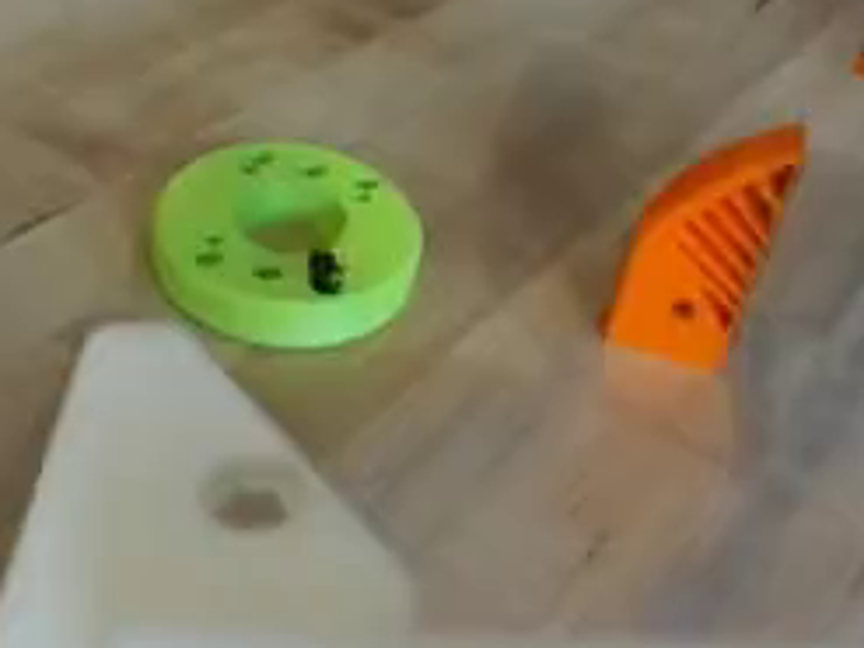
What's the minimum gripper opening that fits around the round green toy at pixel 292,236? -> 86 millimetres
